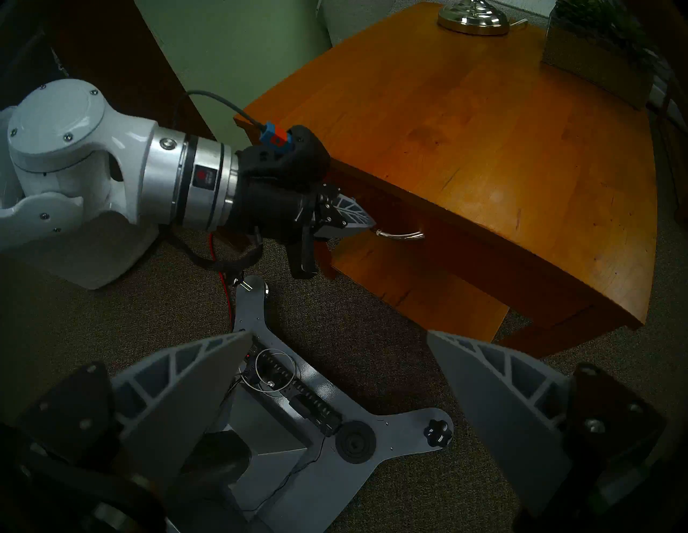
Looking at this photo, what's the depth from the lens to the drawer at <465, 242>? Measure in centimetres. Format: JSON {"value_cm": 26.6}
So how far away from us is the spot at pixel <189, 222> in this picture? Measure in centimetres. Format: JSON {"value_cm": 19.4}
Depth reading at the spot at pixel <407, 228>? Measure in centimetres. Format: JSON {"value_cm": 32.0}
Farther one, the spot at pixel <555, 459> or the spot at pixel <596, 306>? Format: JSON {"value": "spot at pixel <596, 306>"}
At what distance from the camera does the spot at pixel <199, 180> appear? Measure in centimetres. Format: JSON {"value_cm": 17.6}
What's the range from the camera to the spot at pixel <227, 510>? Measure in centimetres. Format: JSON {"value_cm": 47.9}
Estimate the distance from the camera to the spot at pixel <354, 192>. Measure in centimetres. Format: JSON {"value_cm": 33.9}
